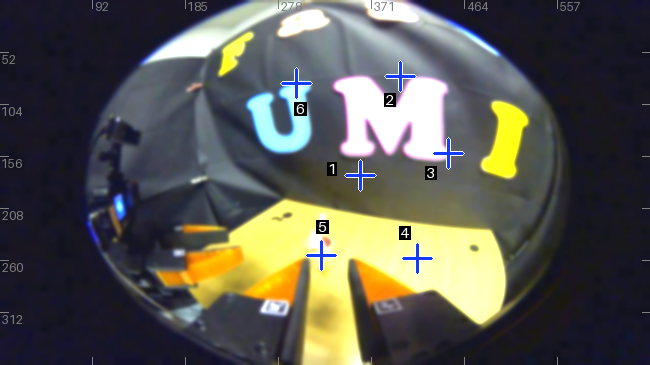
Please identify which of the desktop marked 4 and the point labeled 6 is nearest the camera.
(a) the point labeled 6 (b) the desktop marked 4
b
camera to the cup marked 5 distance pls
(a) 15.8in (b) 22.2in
a
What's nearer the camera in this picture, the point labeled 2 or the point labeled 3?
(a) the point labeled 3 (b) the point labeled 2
b
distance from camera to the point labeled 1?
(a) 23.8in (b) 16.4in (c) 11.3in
a
